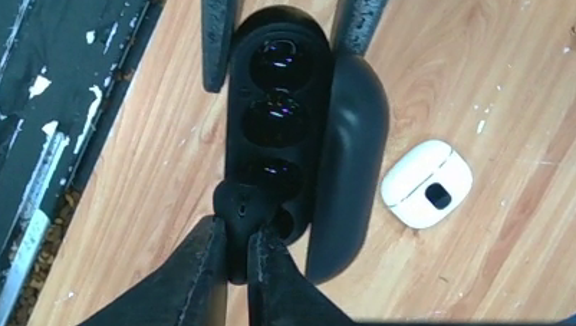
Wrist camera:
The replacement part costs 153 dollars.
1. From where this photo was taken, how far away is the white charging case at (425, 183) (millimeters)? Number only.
379
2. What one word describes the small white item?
Case
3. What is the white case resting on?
The white case is on a wood-grain surface.
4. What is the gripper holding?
The gripper is holding a small black object that looks like an earbud.
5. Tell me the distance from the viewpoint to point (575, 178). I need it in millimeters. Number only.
412
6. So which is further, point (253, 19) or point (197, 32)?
point (197, 32)
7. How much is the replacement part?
The replacement part costs 153 dollars.
